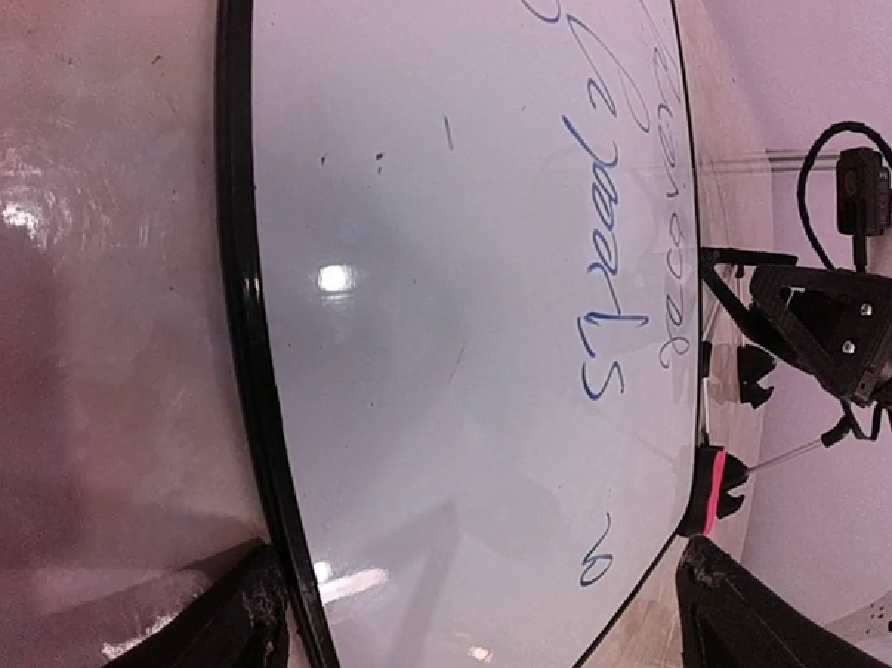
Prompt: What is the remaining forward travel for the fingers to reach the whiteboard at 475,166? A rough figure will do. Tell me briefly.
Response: I'd say 3 inches.

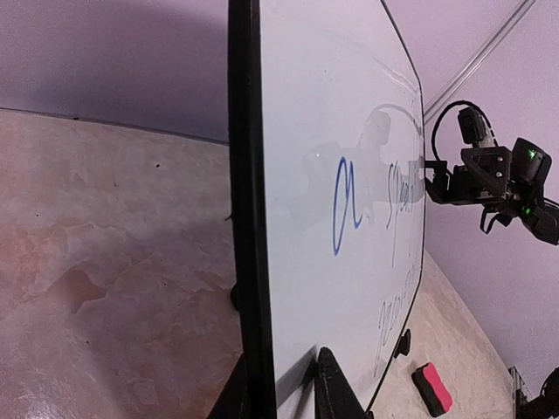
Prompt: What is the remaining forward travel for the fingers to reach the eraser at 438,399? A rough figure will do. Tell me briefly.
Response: I'd say 4 inches.

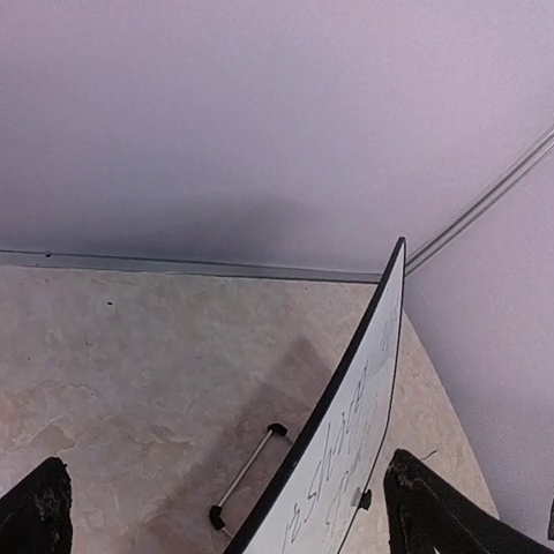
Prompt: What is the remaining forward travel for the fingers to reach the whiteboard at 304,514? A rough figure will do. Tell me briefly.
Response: I'd say 2 inches.

